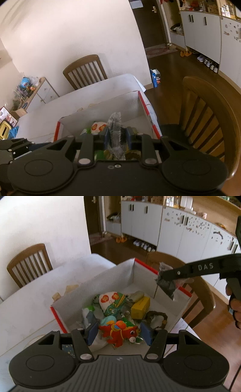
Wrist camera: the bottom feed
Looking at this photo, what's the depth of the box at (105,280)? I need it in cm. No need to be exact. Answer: 31
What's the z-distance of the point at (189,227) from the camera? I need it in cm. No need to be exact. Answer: 116
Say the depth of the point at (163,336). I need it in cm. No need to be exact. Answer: 8
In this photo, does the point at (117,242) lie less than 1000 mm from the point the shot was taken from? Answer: No
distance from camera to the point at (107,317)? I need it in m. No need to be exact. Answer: 0.26
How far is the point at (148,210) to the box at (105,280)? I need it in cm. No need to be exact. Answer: 195
